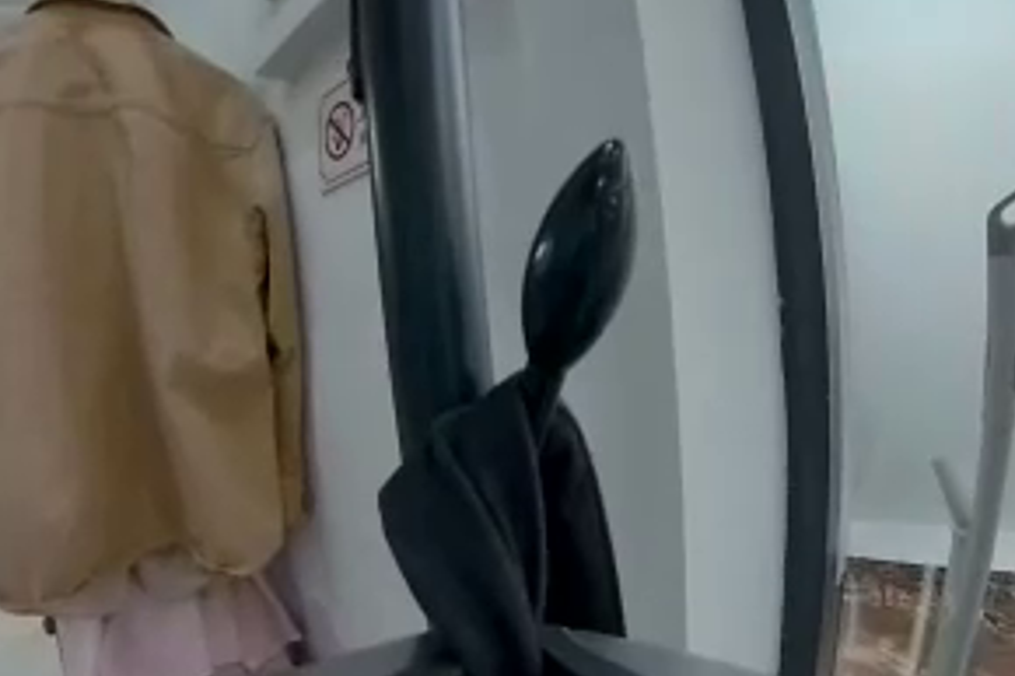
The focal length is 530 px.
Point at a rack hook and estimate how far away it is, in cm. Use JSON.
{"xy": [579, 267], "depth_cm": 10.8}
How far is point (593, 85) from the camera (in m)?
0.318
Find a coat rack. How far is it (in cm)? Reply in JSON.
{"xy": [411, 15], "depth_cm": 11.8}
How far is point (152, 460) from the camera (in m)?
0.561
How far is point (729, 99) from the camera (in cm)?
40.8
